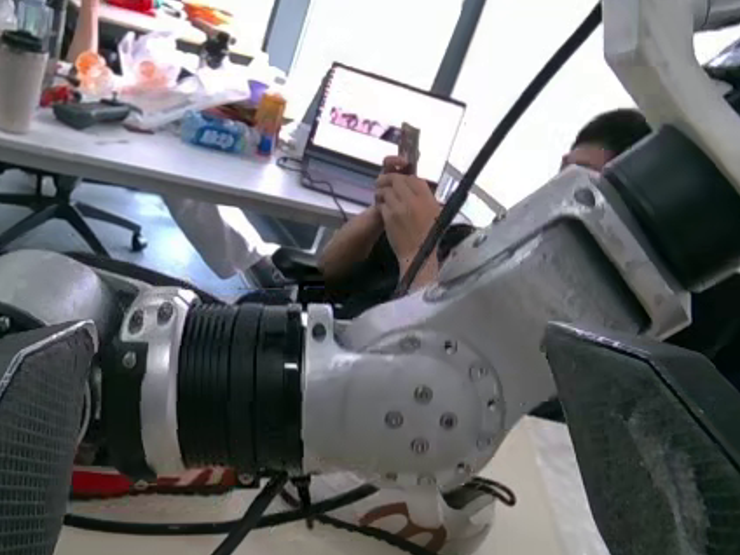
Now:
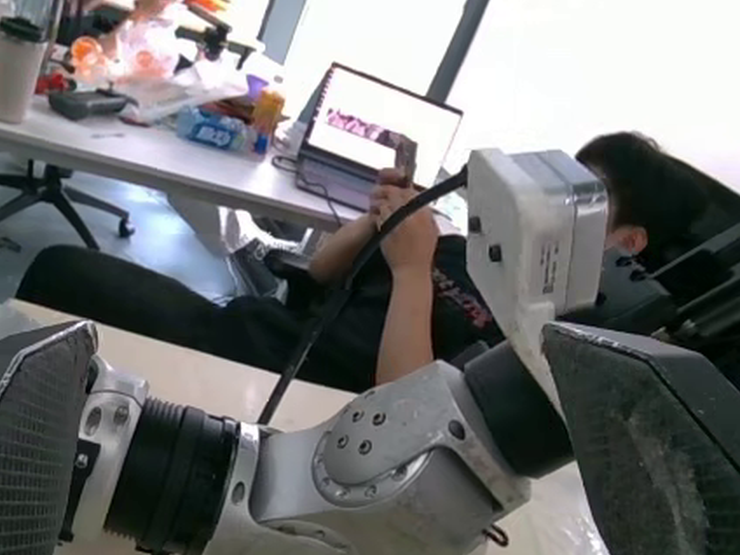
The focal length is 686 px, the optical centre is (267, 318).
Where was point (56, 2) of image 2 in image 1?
[58, 18]
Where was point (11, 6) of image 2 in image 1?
[13, 21]
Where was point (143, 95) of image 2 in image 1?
[147, 103]
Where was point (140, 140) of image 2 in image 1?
[145, 146]
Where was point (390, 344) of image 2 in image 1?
hidden
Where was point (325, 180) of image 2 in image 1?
[330, 178]
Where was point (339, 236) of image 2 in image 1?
[345, 230]
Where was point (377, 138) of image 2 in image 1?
[382, 135]
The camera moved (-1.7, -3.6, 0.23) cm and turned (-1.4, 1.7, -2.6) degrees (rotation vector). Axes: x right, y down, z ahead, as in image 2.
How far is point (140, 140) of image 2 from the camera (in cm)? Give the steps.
In image 1: (145, 146)
Lens distortion: small
With the camera's turn undone = (145, 146) rotated by (1.4, -1.7, 2.6) degrees = (131, 121)
Parallax in y = 121 − 140 = -19 px
Pixels from centre = 121 − 318 = -197 px
Depth = (focal length × move down − pixels from centre × move ahead) / parallax = (686 × (-3.6) − (-197) × 0.23) / (-19) = (-2469.6 − (-45.31)) / (-19) = -2424.29 / (-19) = 127.6 cm
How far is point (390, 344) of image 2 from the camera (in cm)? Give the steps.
In image 1: hidden, so can't triangulate
Depth ≈ 96.2 cm
